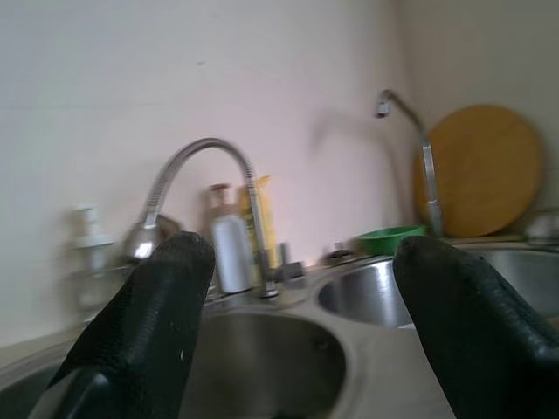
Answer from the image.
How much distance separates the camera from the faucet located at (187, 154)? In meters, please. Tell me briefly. Close to 0.465 m.
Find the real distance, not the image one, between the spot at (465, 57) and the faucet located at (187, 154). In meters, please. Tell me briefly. About 0.712 m, straight-line.
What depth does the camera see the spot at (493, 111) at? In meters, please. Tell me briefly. Approximately 0.796 m.
